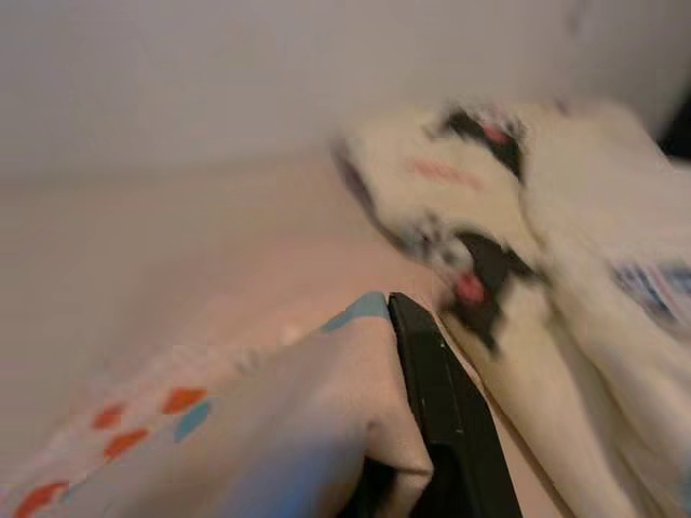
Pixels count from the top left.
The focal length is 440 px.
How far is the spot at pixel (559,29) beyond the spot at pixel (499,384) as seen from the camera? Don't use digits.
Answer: forty-three centimetres
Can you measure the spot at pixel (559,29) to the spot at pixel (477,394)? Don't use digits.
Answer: one hundred eight centimetres
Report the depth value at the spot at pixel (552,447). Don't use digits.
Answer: forty-four centimetres
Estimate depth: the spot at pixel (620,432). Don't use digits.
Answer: forty-two centimetres
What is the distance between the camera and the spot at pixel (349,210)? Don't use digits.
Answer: seventy-nine centimetres
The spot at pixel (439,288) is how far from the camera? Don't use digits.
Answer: sixty centimetres
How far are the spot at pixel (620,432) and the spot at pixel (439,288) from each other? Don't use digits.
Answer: twenty-six centimetres
